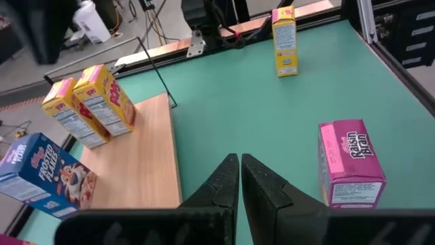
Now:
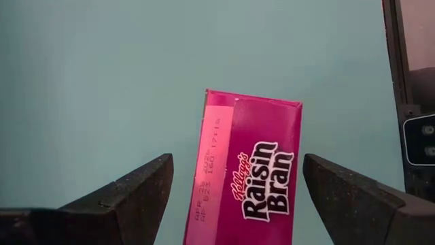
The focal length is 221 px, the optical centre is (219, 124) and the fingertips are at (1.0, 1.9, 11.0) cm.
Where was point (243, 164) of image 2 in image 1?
[344, 140]
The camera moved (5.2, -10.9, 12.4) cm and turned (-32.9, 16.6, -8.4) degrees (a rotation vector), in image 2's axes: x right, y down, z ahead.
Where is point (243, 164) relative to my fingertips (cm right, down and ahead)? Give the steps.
Match in image 1: (344, 140)
Lens distortion: small
Corrected for the turn = (344, 140) rotated by (32.9, -16.6, 8.4) degrees = (283, 23)
Parallax in y = 23 - 164 = -141 px
Pixels from centre = 23 - 124 = -101 px
Depth = (focal length × move down - pixels from centre × move ahead) / parallax = (221 × (-10.9) - (-101) × 12.4) / (-141) = (-2408.9 - (-1252.4)) / (-141) = -1156.5 / (-141) = 8.2 cm
Right of the camera = (x - centre x) × depth / focal length = (243 - 219) × 8.2 / 221 = 0.9 cm
Down from the camera = (y - centre y) × depth / focal length = (164 - 124) × 8.2 / 221 = 1.5 cm
From the fingertips = (right, down, depth) - fingertips = (0.9, 1.5, 8.2) - (1.0, 1.9, 11.0) = (-0.1, -0.4, -2.8) cm
If I closed now, would that point be between the fingertips? maybe
